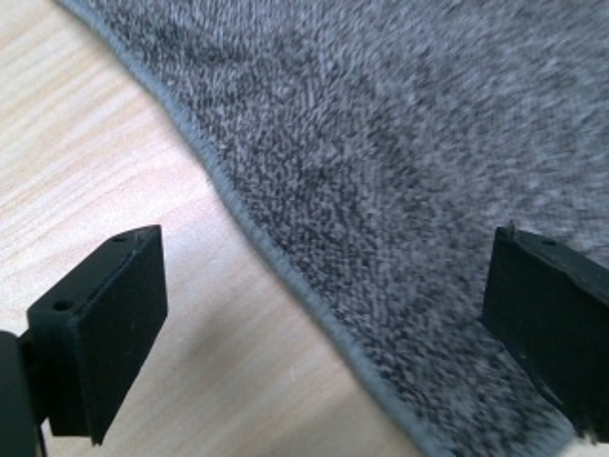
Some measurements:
Which one is closer to the lens, the spot at 69,229 or the spot at 575,280, in this image? Reply in plain English.

Between the spot at 69,229 and the spot at 575,280, the one more in the foreground is the spot at 575,280.

Measure the spot at 575,280 to the spot at 569,44, straight line. Give it in centimeters. Reply in plain English.

Measured in 3D, the distance from the spot at 575,280 to the spot at 569,44 is 10.8 centimeters.

What's the straight distance from the spot at 69,229 over to the spot at 214,379, in centimeters? Reply in plain English.

Taking depth into account, the spot at 69,229 and the spot at 214,379 are 6.5 centimeters apart.

Would the spot at 569,44 be farther from the viewpoint than the spot at 328,277? Yes or no?

yes

What's the z-distance of the spot at 46,84 from the camera, in centimeters? Reply in plain English.

The depth of the spot at 46,84 is 14.4 centimeters.

For the log: distance between the spot at 46,84 and the spot at 65,183, in centimeters? Reply in plain English.

As the crow flies, the spot at 46,84 to the spot at 65,183 is 4.2 centimeters.

